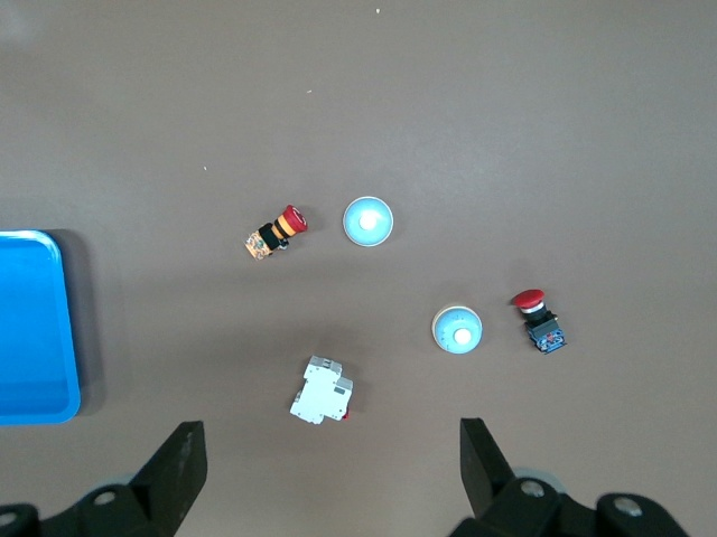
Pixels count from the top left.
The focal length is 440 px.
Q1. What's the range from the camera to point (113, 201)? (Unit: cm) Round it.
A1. 57

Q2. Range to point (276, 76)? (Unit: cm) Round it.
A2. 54

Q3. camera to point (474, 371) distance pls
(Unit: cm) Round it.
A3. 59

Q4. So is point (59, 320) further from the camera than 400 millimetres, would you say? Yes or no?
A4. yes

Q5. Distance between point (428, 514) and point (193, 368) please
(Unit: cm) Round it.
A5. 39

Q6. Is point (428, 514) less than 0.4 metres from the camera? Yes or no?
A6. no

